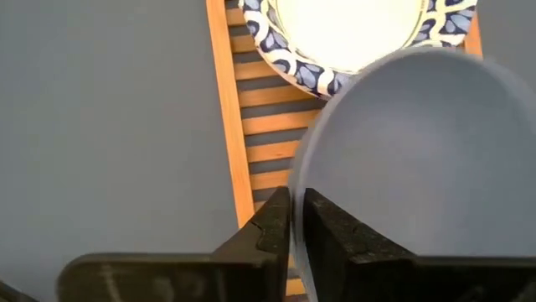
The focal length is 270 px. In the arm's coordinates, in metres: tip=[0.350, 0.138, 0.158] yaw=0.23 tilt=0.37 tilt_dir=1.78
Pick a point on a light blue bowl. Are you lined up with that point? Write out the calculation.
Light blue bowl: at (419, 159)
Where the gripper would land: (277, 172)
Offset right in the picture: about 0.068 m
Offset up in the picture: about 0.016 m
Picture right, in the arm's axes = (cos(yaw), sin(yaw)) = (cos(0.23), sin(0.23)) = (0.974, 0.228)
Picture up, in the arm's axes = (-sin(yaw), cos(yaw)) = (-0.228, 0.974)
Move = offset right * picture right + offset up * picture up = 0.068 * (0.974, 0.228) + 0.016 * (-0.228, 0.974) = (0.063, 0.031) m
Goal = tip + move = (0.350, 0.138) + (0.063, 0.031) = (0.413, 0.169) m
Distance to move = sqrt(0.063^2 + 0.031^2) = 0.070 m
Lined up (within 0.02 m)? 0.070 >= 0.02, so no
